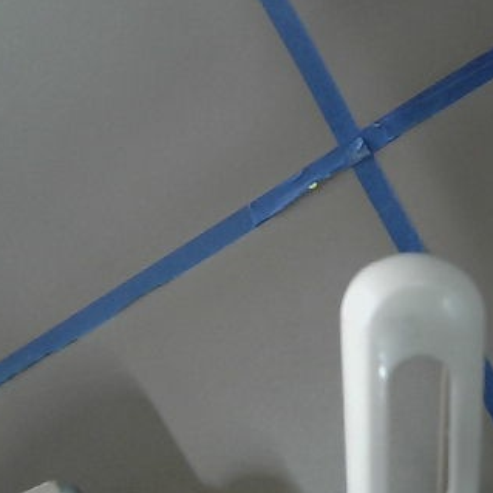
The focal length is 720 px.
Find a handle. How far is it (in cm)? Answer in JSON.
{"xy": [408, 306], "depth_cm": 13.0}
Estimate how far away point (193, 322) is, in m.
0.302
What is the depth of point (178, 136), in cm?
29.4
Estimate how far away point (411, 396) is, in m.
0.133
